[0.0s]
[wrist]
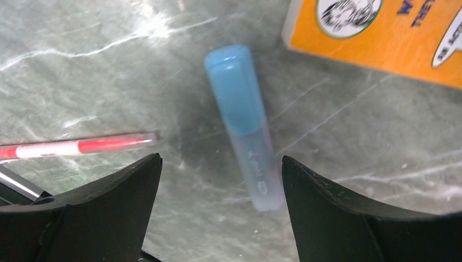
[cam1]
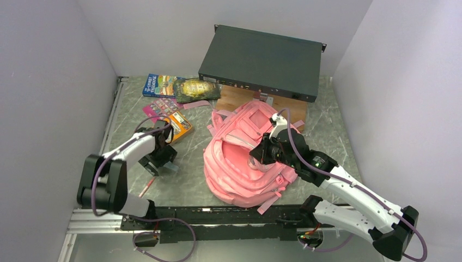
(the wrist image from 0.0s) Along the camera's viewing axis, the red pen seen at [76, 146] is 15.5 cm out.
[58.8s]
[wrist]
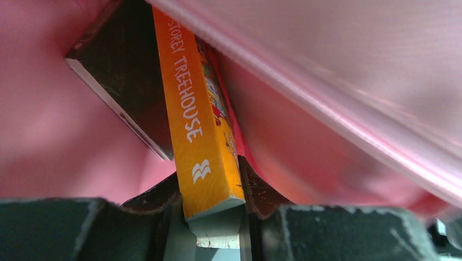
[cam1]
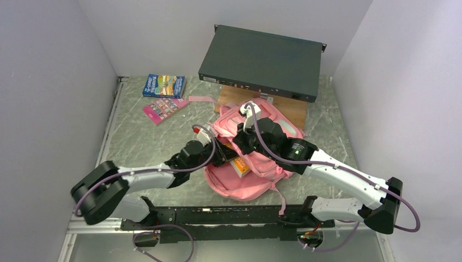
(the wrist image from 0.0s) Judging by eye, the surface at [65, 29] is 12.1 cm from the camera.
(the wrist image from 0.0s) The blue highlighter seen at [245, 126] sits 12.7 cm from the camera.
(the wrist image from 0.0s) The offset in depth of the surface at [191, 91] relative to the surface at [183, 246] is -9.5 cm.
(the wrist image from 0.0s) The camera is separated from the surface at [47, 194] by 20.2 cm.
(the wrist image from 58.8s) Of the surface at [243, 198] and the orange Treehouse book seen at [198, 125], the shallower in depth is the surface at [243, 198].
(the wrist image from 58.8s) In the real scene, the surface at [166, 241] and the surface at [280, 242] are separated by 3.7 cm, point to point.
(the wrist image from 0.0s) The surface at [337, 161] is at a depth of 15.8 cm.
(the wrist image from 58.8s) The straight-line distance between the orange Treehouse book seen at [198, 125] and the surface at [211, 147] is 1.3 cm.
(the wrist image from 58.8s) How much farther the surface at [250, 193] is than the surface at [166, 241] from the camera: 2.4 cm.
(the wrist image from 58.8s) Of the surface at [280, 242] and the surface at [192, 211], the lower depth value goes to the surface at [280, 242].
